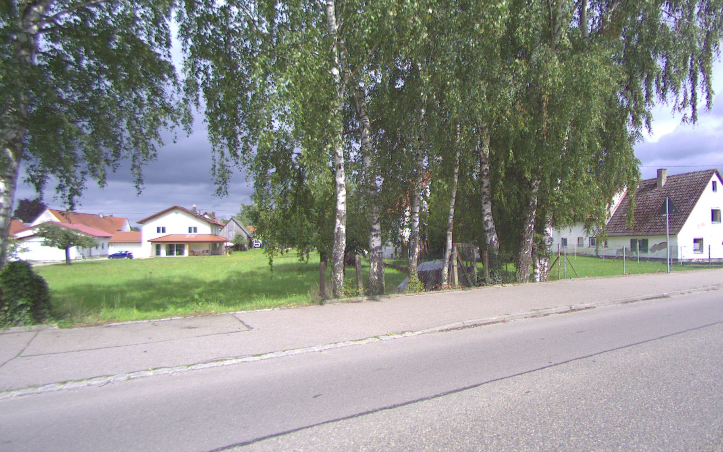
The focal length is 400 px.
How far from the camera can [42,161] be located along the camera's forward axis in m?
7.16

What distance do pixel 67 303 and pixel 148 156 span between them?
297cm

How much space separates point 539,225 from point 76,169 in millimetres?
12093

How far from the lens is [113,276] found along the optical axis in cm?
2461

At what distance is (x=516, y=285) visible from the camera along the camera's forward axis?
34.7ft

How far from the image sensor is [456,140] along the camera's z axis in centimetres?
924

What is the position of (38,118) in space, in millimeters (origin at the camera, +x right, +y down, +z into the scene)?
(-5553, -1768, 6907)

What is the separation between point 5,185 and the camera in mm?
6258

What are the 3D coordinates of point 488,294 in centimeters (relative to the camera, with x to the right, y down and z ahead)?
(291, 151, 903)

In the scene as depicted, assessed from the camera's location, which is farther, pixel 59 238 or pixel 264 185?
pixel 59 238

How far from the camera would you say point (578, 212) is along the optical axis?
42.0ft

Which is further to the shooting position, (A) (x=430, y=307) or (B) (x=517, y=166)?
(B) (x=517, y=166)

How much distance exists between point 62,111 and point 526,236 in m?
11.4

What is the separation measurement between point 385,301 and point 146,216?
2830 inches

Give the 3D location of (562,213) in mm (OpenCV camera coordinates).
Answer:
(6549, -376, 12839)

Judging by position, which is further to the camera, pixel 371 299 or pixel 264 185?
pixel 264 185

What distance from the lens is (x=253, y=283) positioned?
19.9m

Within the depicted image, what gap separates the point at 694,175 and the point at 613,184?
85.4ft

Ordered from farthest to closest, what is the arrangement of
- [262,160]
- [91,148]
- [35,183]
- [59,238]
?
[59,238] → [262,160] → [35,183] → [91,148]

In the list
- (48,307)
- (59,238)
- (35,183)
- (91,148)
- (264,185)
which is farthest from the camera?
(59,238)

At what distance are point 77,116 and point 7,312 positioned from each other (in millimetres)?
3447

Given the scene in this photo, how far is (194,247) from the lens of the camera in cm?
7125

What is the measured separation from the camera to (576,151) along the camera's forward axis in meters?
9.21
